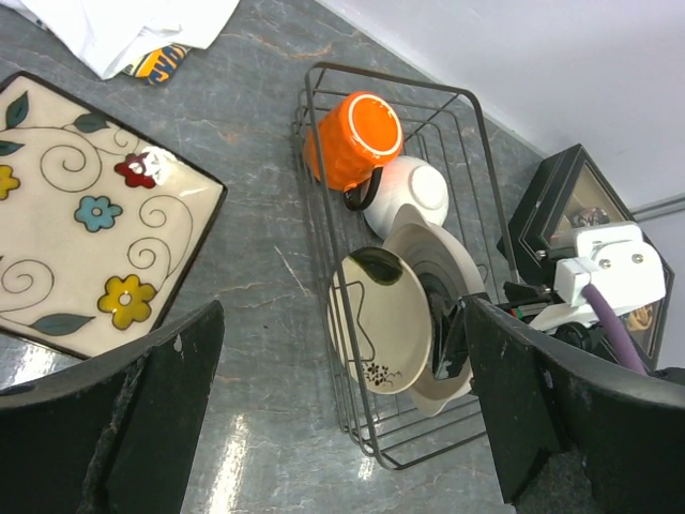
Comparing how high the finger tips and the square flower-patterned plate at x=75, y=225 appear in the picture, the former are lower.
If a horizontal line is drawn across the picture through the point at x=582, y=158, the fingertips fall below it.
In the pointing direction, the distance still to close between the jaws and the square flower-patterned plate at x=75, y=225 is 0.183 metres.
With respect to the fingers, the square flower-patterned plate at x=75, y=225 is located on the left.
